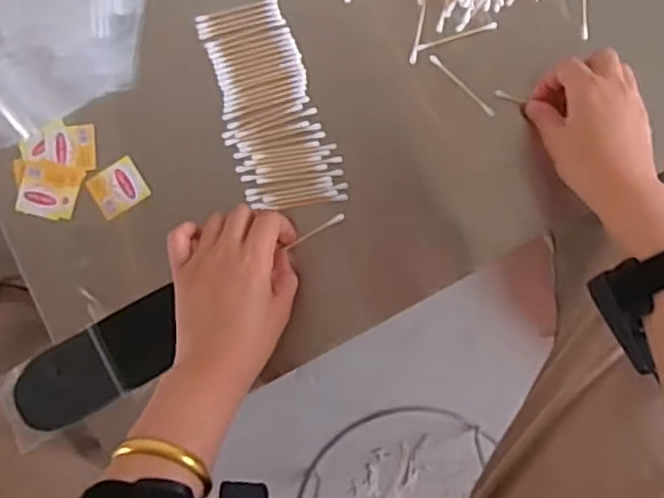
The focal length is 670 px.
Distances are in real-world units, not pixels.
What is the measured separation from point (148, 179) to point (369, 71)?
401mm

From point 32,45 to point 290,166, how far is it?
0.24 metres

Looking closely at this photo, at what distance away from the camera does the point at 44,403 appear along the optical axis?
0.58 metres

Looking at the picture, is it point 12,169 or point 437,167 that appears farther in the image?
point 437,167

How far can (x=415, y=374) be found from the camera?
99.1 cm

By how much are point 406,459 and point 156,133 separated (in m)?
0.64

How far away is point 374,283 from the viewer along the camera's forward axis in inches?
38.23

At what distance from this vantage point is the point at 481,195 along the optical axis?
89.0 centimetres

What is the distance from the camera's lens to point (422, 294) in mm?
973

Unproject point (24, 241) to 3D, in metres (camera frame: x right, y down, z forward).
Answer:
(-0.252, -0.010, 0.572)

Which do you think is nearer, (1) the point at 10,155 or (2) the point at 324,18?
(1) the point at 10,155

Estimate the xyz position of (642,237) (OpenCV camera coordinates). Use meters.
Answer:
(0.193, -0.009, 0.408)

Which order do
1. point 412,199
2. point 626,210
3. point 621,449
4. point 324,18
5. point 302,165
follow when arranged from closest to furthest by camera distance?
1. point 626,210
2. point 621,449
3. point 302,165
4. point 324,18
5. point 412,199

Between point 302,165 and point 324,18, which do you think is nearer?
point 302,165

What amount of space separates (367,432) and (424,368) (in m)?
0.12

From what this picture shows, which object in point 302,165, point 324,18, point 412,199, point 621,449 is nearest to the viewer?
point 621,449

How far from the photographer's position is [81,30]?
547mm

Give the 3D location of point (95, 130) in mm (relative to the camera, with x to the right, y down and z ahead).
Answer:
(-198, -103, 567)

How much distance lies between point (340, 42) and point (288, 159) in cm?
36.0

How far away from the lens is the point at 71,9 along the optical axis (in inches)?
21.43

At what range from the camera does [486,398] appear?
0.98 m

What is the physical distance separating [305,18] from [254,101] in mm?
330

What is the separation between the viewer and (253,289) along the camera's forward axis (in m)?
0.49
